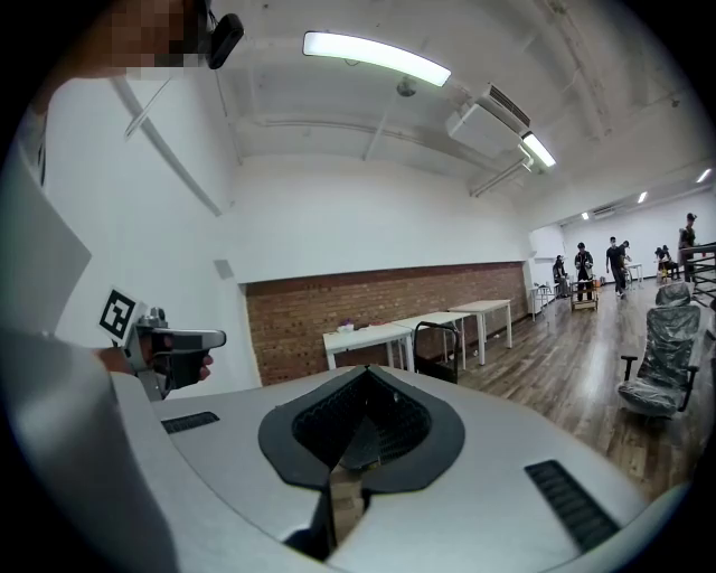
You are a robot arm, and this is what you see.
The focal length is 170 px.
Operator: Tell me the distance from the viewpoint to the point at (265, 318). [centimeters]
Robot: 172.7
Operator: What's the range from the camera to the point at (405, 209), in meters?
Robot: 2.220
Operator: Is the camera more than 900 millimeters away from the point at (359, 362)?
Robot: Yes
